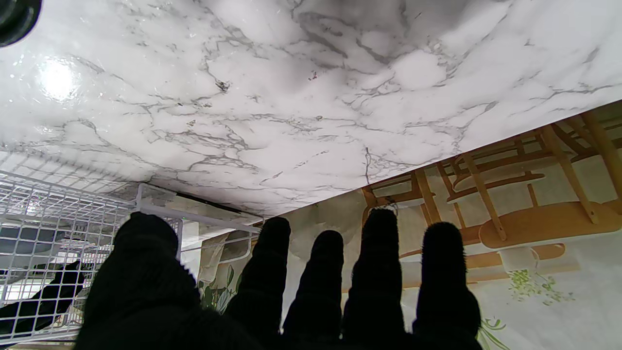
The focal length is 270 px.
What is the distance between the camera and the surface at x=203, y=34 in centimetres? Leave out the unit.
15

From the camera, how far is the surface at x=526, y=296 in centimetres? Leave out the unit.
40

Distance of the surface at x=591, y=329 from the lens in centimetres? Leave out the unit.
35

From where this photo was taken, how far away is the surface at x=465, y=53 in centimetres? Leave out the unit.
18

From the camera, how far is the surface at x=251, y=66 in centimetres? Leave out the unit.
18

